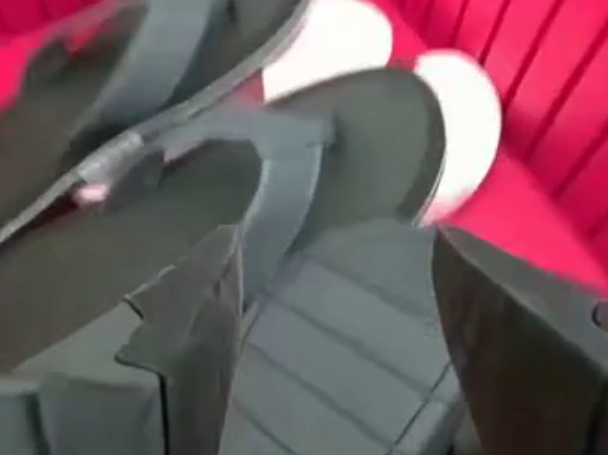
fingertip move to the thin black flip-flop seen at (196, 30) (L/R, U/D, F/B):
Left: 57 millimetres; up: 1 millimetre; forward: 231 millimetres.
